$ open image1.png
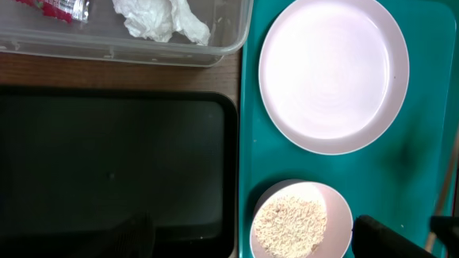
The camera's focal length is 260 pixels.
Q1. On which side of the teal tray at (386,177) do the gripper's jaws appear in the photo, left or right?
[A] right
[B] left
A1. [B] left

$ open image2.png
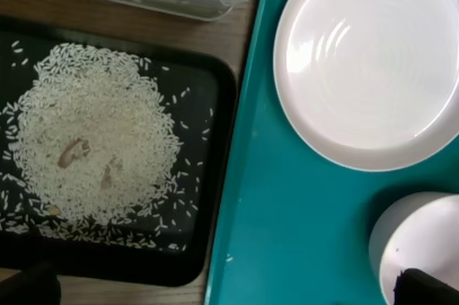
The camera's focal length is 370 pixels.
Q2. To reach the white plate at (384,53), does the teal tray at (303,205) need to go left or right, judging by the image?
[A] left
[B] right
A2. [B] right

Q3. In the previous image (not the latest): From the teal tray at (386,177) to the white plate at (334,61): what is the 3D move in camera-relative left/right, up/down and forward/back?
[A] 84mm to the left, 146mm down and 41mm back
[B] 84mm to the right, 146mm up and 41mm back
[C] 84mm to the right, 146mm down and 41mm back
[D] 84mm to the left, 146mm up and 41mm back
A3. [D] 84mm to the left, 146mm up and 41mm back

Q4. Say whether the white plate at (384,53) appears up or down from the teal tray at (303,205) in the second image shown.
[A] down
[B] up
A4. [B] up

